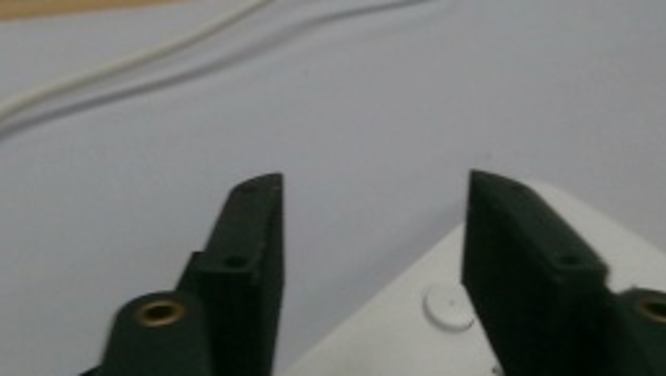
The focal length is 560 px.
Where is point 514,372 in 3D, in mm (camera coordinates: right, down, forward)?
(27, 27, 84)

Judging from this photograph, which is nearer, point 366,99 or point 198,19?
point 366,99

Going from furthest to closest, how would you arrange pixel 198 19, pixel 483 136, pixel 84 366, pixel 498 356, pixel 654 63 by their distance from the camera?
1. pixel 654 63
2. pixel 198 19
3. pixel 483 136
4. pixel 84 366
5. pixel 498 356

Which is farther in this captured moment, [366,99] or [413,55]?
[413,55]

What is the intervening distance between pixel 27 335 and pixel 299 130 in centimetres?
13.5

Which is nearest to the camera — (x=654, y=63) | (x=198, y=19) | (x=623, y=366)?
(x=623, y=366)

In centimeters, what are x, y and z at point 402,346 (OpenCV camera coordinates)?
(1.8, 4.1, 14.5)

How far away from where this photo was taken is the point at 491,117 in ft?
0.919

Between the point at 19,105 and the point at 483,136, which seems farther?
the point at 483,136

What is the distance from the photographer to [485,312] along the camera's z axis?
9.5 cm

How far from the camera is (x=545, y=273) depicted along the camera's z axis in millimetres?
75

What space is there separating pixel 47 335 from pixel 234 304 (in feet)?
0.394

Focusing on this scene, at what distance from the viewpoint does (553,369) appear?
0.249 ft

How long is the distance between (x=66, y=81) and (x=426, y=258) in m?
0.176

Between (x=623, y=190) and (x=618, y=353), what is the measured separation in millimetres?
209

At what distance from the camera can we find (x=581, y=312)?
0.074 meters

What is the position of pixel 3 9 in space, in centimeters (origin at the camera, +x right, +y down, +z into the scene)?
(-18.9, -10.2, 31.6)

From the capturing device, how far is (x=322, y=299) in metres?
0.189

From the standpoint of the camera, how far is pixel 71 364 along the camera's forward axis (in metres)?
0.160

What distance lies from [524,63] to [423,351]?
8.96 inches

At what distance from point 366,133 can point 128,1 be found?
0.184 meters

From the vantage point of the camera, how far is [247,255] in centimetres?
7.7

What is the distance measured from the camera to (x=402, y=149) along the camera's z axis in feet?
0.830
